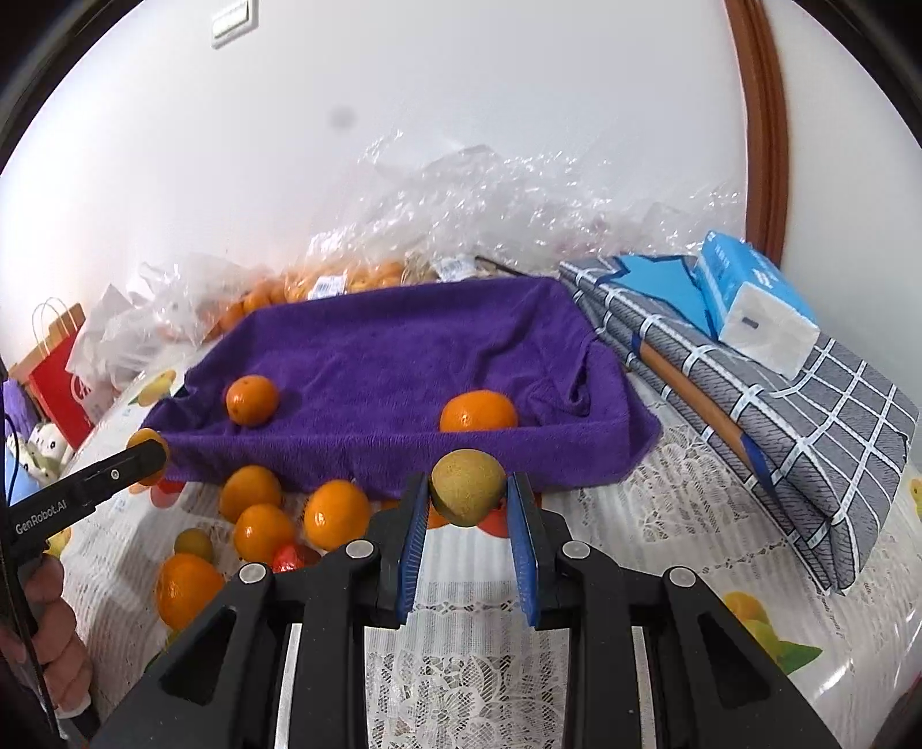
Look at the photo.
viewer distance to the blue tissue pack (meters) = 0.19
the small yellow-green fruit near (x=468, y=485) span across (meters) = 0.03
deeper of the red fruit near (x=294, y=556) and the small yellow-green fruit near (x=468, y=485) = red fruit
